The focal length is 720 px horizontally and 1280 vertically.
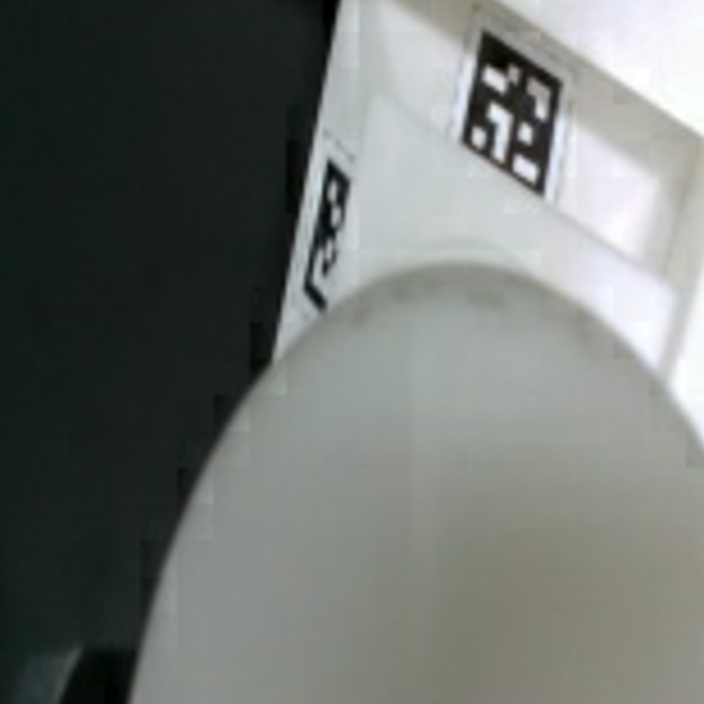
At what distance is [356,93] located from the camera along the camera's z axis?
167 mm

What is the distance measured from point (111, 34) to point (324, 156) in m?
0.060

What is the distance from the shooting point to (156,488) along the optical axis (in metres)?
0.206

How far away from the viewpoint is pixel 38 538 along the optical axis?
8.40 inches

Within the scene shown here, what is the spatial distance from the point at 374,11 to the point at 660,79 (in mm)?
63

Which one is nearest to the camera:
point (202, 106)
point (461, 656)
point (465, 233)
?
point (461, 656)

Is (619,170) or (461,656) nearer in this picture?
(461,656)

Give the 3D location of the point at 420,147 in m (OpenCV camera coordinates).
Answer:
(0.011, -0.019, 0.119)

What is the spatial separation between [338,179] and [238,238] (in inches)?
1.36

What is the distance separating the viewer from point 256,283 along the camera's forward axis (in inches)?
7.59

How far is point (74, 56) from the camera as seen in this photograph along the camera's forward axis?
0.190 metres

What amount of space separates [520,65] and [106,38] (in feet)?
0.345

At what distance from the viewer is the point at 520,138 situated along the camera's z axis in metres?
0.160

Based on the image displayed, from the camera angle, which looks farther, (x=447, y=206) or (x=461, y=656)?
(x=447, y=206)

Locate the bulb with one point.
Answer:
(456, 565)

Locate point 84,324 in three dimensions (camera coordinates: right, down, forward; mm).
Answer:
(-73, -4, 201)

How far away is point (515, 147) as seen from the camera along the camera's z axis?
160 millimetres

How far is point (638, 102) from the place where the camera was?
159mm
